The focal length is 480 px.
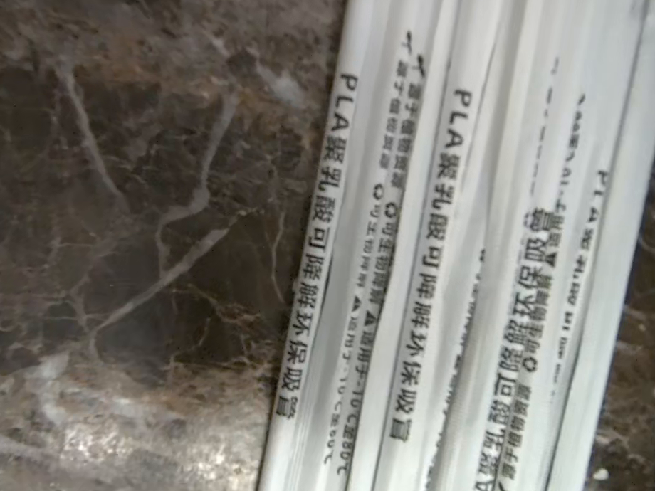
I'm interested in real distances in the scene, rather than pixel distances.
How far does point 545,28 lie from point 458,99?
0.029 m

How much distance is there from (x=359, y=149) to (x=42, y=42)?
0.288 feet

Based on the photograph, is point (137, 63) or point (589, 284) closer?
point (137, 63)

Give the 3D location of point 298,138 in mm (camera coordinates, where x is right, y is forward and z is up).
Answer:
(-9, 135, 28)

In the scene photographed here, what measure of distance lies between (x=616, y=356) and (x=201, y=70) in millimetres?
150

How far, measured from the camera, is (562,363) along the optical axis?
15.1 centimetres

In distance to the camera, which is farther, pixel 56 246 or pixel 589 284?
pixel 589 284

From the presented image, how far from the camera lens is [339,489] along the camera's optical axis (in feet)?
0.453

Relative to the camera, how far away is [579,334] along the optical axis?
0.153 meters

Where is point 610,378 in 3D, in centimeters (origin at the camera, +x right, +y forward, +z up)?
(8.7, 16.2, -3.9)

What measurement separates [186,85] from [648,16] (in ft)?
0.427

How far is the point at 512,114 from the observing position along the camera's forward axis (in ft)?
0.454

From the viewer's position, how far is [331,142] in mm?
132

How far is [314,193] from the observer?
5.37 inches

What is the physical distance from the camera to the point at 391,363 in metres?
0.139

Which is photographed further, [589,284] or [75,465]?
[589,284]

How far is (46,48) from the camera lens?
11.9cm

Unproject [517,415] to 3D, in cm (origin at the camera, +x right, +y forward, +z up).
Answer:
(5.5, 14.8, -4.7)

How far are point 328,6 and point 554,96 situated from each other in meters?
0.066

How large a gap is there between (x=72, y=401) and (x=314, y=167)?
92 millimetres

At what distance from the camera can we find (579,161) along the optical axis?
14.6 cm
